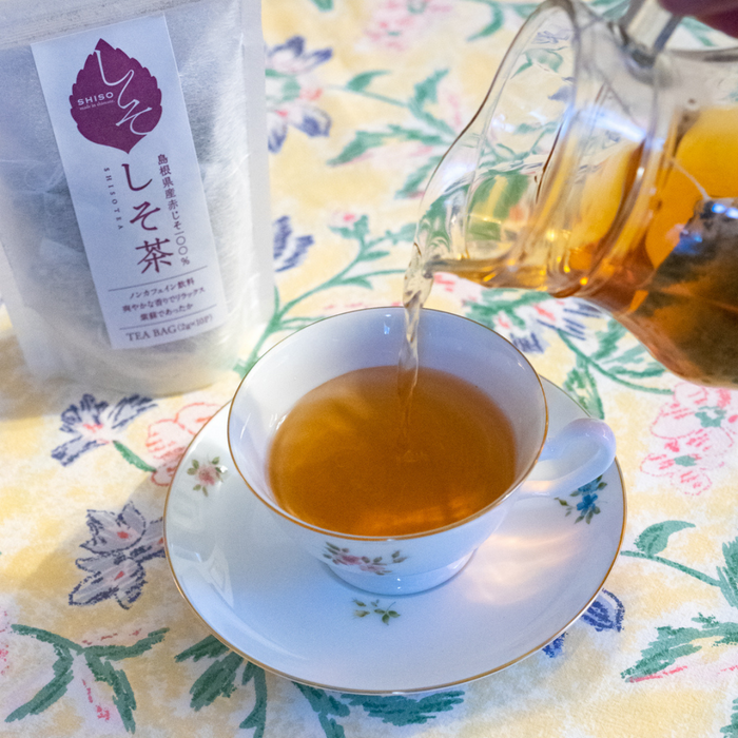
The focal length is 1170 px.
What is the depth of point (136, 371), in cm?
43.3
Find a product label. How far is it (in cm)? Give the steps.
Position in the image: (133, 180)
Edges: (98, 28), (171, 338)
Span in pixels = √((171 - 98)² + (338 - 28)²) = 318 px
Actual span ≈ 10.7 cm
Distance from the camera = focal length · actual span / span in pixels = 1170 · 10.7 / 318 = 39.4 cm
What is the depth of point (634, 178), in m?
0.321
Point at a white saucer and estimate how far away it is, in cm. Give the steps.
Position in the image: (376, 626)
Edges: (174, 576), (601, 585)
Span in pixels = √((601 - 174)² + (585 - 576)²) = 427 px
Actual span ≈ 12.9 cm
Distance from the camera = focal length · actual span / span in pixels = 1170 · 12.9 / 427 = 35.3 cm
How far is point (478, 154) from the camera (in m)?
0.363
